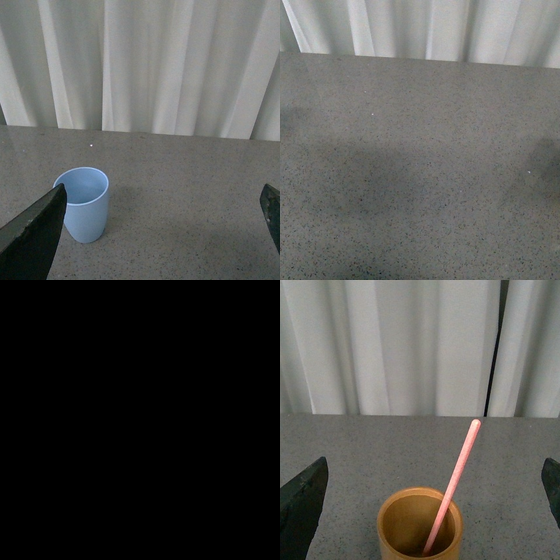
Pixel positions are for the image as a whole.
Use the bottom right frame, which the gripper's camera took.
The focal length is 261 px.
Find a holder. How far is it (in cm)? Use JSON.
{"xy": [420, 524], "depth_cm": 30.2}
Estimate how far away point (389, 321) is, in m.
0.540
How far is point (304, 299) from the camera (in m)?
0.513
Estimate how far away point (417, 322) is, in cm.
56.2
